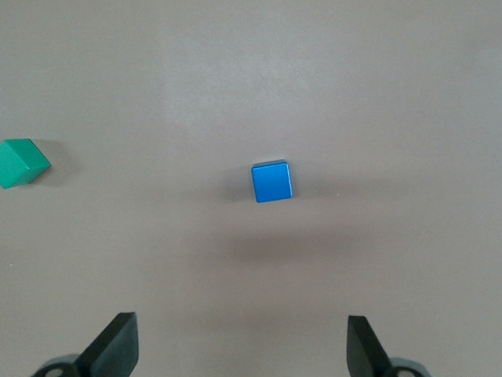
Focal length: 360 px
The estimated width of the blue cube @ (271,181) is 0.05 meters.
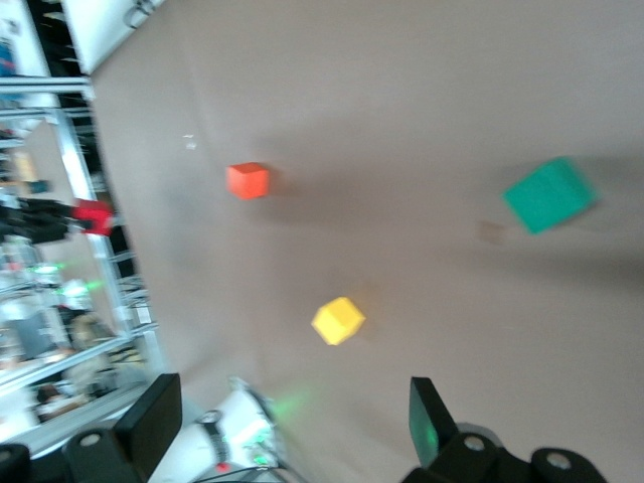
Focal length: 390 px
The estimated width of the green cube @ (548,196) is 0.07 meters.
